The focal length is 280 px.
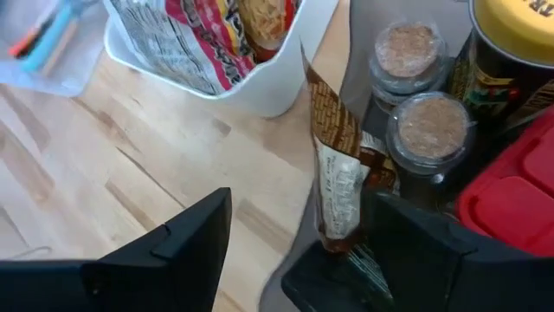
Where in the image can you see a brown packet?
(337, 165)

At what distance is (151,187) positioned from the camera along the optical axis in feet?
0.928

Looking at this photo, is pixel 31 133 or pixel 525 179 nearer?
pixel 525 179

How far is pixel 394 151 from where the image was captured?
0.139m

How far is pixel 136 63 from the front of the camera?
20.0cm

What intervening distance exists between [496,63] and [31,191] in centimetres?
48.6

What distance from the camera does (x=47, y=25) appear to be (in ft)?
1.162

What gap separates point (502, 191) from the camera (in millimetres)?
98

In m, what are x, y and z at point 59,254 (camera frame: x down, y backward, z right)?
(0.117, -0.326, -0.253)

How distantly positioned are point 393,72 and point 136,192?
0.870 feet

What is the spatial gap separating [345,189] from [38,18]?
528mm

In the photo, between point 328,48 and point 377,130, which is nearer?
point 377,130

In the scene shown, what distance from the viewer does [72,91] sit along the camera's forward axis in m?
0.356

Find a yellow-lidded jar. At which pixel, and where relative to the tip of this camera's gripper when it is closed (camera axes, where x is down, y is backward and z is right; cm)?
[516,35], offset (-5.3, 2.8, 6.0)

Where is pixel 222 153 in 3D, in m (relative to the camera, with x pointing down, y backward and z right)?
(0.000, -0.254, -0.047)

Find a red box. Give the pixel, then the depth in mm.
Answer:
[510, 204], 97 mm

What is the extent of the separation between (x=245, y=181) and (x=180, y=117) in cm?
9.9

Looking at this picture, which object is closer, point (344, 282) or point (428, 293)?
point (428, 293)

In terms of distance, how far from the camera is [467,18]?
18.7 centimetres

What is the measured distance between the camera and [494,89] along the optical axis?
0.359 ft
